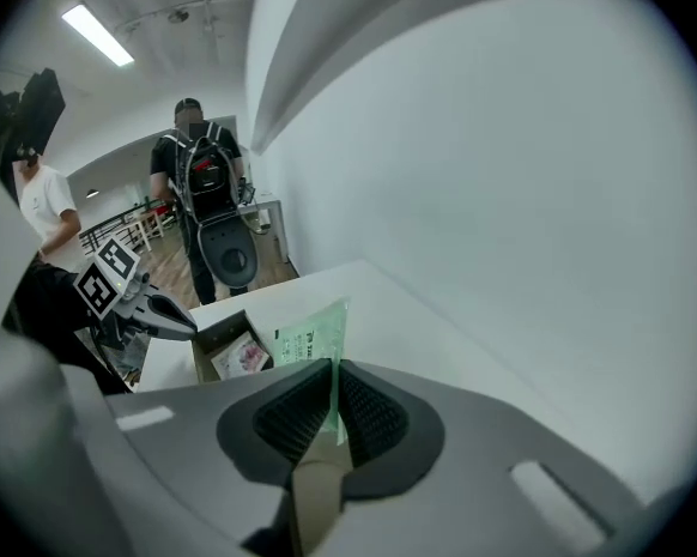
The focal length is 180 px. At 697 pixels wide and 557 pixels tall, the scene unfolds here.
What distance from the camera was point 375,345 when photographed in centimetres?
30.7

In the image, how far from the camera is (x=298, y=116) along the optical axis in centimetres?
72.3

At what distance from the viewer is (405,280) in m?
0.435

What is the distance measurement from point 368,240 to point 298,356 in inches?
17.51

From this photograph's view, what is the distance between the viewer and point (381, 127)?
33.3 cm

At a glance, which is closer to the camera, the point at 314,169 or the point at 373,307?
the point at 373,307

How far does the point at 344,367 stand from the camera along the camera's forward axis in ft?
0.321

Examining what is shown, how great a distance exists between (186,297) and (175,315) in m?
2.085

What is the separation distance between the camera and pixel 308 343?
131 mm

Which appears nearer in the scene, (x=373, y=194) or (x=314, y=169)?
(x=373, y=194)

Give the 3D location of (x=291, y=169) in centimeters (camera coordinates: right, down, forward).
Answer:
(-37.6, -72.8, 106.0)

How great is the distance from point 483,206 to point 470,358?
0.249m

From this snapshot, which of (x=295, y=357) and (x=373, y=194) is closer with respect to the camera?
(x=295, y=357)

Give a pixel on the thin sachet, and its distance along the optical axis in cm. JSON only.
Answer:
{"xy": [313, 338], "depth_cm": 12.9}

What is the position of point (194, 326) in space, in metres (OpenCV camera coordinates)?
(-0.247, 0.080, 0.234)

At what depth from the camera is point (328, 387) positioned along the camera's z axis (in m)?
0.100

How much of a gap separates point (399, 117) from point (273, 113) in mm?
1278

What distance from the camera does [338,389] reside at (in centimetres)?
10.0
